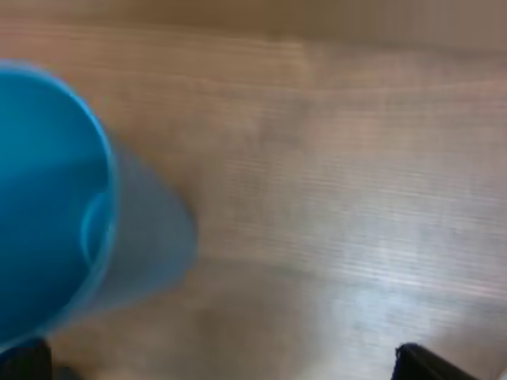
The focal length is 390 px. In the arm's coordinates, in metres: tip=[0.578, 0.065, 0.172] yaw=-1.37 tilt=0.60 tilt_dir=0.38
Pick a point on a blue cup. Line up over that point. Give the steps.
Blue cup: pixel (19, 228)
Where the gripper would land: (255, 302)
Error right in the picture ≈ -0.118 m
Error up in the picture ≈ 0.042 m
Picture right, in the arm's axes = (cos(yaw), sin(yaw)) = (cos(-1.37), sin(-1.37)) = (0.199, -0.980)
Picture up, in the arm's axes = (-sin(yaw), cos(yaw)) = (0.980, 0.199)
Move = error right × picture right + error up × picture up = -0.118 × (0.199, -0.980) + 0.042 × (0.980, 0.199) = (0.018, 0.124) m
Target = tip + move = (0.578, 0.065) + (0.018, 0.124) = (0.596, 0.189) m
Length of the move = √(0.018² + 0.124²) = 0.125 m
Lined up before moving (within 0.02 m)? 0.125 ≥ 0.02, so no
